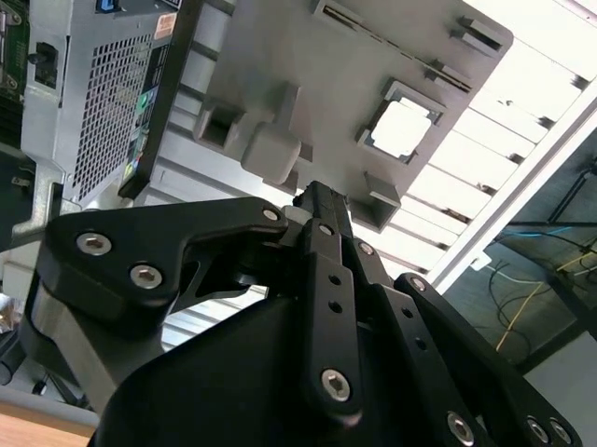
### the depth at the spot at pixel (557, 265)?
142.6 centimeters.

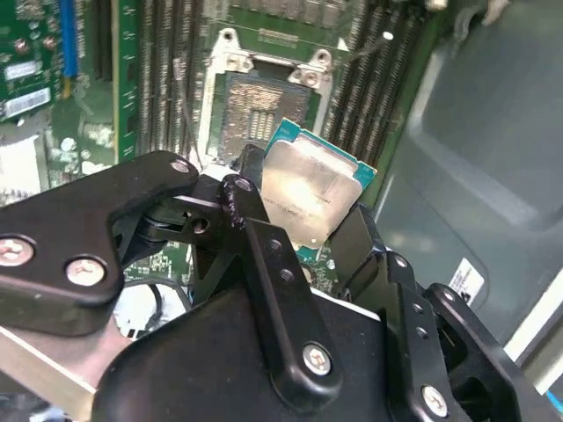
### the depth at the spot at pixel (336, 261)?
14.2 centimeters.

